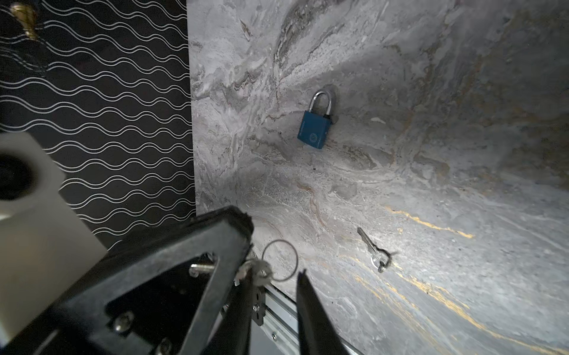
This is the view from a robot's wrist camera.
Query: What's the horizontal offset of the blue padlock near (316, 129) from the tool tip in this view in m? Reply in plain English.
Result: 0.051 metres to the right, approximately.
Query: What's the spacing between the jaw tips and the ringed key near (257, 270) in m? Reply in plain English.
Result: Distance is 0.020 metres.
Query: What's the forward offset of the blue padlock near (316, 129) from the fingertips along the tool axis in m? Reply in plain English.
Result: About 0.168 metres, forward only.
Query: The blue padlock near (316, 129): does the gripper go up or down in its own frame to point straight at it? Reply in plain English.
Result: Move up.
